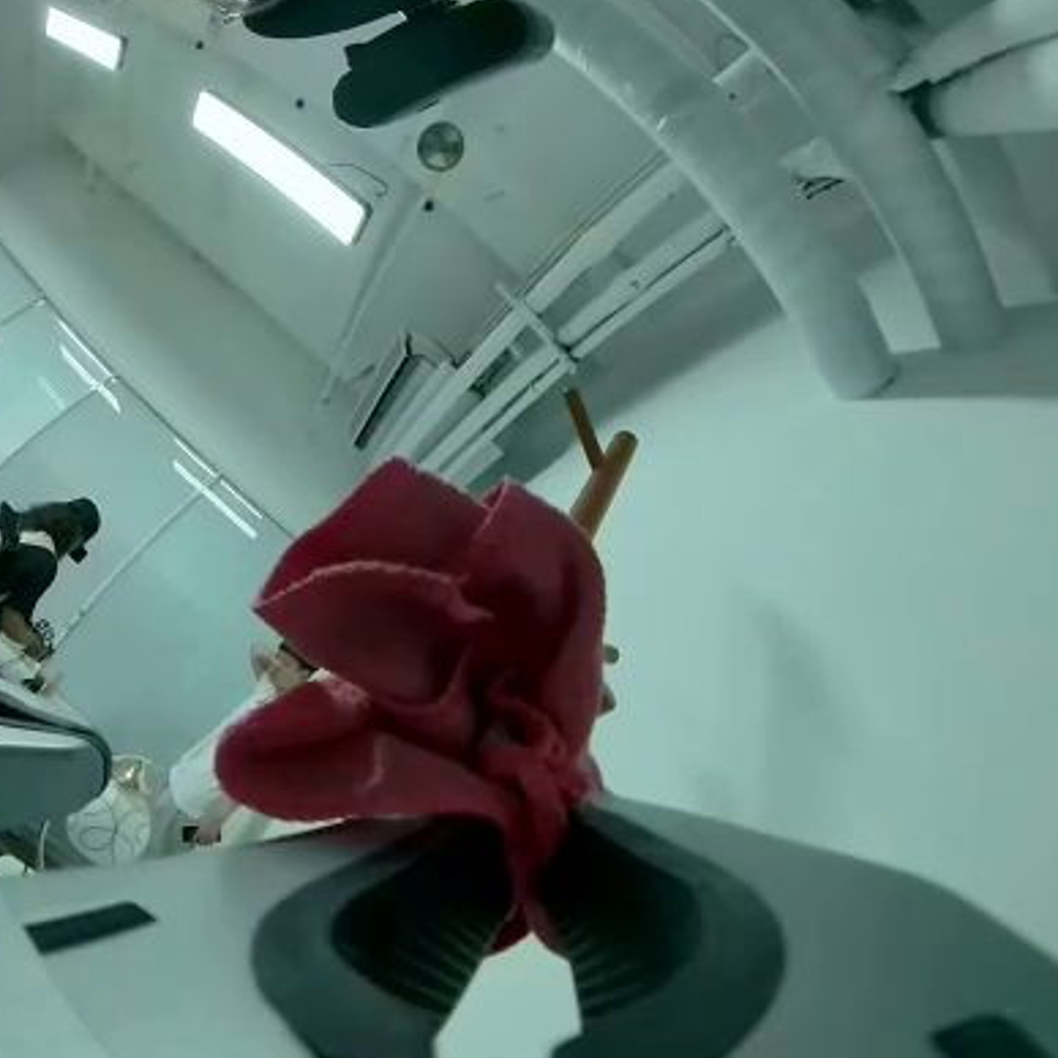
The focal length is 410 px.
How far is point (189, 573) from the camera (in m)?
1.911
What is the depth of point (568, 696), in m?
0.099
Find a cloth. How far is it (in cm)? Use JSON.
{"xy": [448, 647], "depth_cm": 9.6}
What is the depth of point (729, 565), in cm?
51.2
